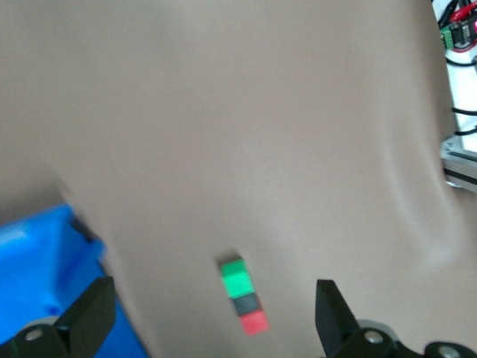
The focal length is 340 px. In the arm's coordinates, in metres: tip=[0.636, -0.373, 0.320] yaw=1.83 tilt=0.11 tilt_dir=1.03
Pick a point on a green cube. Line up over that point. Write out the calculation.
Green cube: at (235, 278)
Spot straight below the gripper: (213, 178)
Gap right in the image ≈ 0.027 m
Gap up in the image ≈ -0.143 m
Image right, in the arm's axes = (cos(yaw), sin(yaw)) = (cos(1.83), sin(1.83)) = (-0.256, 0.967)
Image up, in the arm's axes = (-sin(yaw), cos(yaw)) = (-0.967, -0.256)
Move = gap right * image right + gap up * image up = 0.027 * (-0.256, 0.967) + (-0.143) * (-0.967, -0.256) = (0.131, 0.063) m
Target = tip + move = (0.636, -0.373) + (0.131, 0.063) = (0.767, -0.310) m
Length of the move = sqrt(0.131^2 + 0.063^2) = 0.145 m
Lined up already (within 0.02 m)? 0.145 >= 0.02, so no
